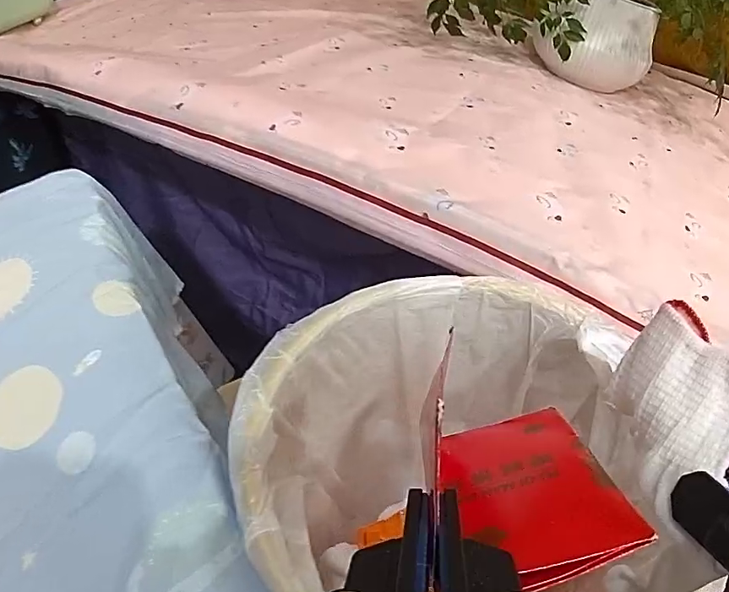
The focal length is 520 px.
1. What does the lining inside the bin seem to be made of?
It seems to be made of thin, whitish plastic.
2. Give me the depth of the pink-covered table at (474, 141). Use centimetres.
41.6 centimetres.
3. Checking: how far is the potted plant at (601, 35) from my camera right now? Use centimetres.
52.6 centimetres.
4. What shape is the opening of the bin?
The opening of the bin is round.
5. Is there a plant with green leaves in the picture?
Yes, there is.
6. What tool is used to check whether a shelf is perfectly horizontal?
A spirit level
